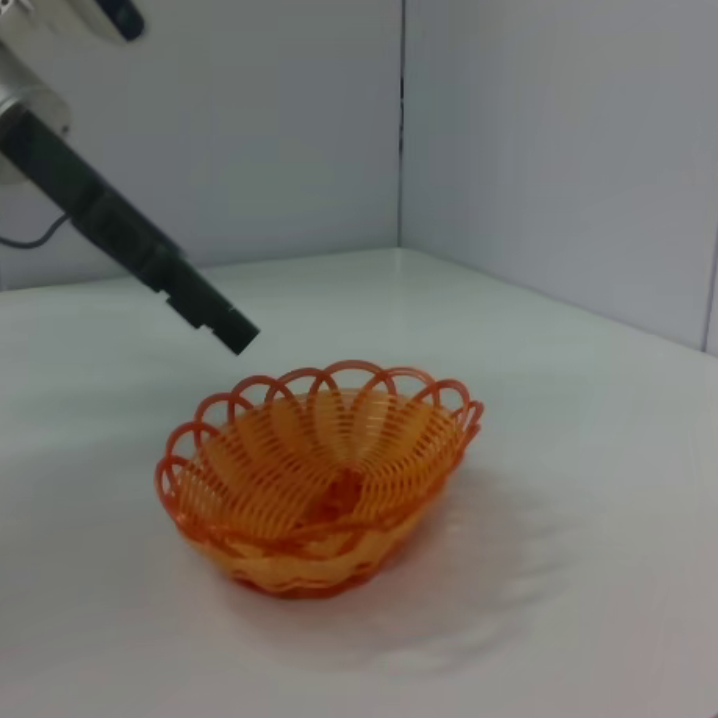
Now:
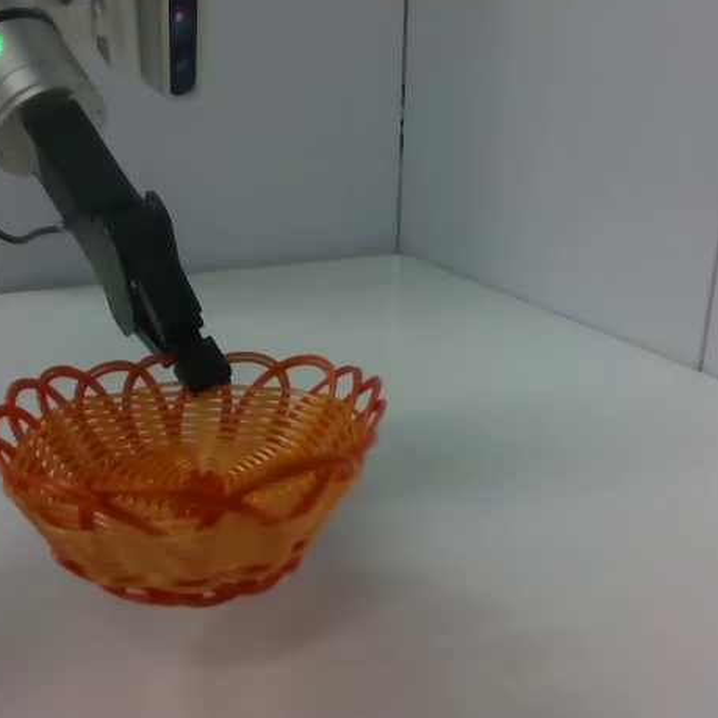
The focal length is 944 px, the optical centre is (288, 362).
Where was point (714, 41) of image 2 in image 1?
[711, 29]
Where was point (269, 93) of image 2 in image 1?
[271, 90]
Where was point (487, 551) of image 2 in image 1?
[507, 522]
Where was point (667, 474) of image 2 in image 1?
[677, 448]
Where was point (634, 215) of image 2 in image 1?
[635, 201]
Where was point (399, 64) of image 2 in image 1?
[398, 60]
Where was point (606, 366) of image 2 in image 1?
[611, 349]
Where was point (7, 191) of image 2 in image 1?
[15, 190]
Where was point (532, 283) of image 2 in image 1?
[535, 272]
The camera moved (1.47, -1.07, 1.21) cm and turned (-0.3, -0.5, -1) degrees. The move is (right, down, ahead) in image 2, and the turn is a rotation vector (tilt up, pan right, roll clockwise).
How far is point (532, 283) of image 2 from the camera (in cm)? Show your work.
In image 1: (535, 272)
Lens distortion: small
With the camera's turn undone = (535, 272) rotated by (0.3, 0.5, 1) degrees = (546, 271)
Shift in x = 546 - 532 = 14 px
Pixels from centre = 546 - 288 = 258 px
Depth = (focal length × move right - pixels from centre × move ahead) / shift = (944 × 1.47 - 258 × 1.21) / 14 = (1387.68 - 312.18) / 14 = 1075.5 / 14 = 76.8 cm
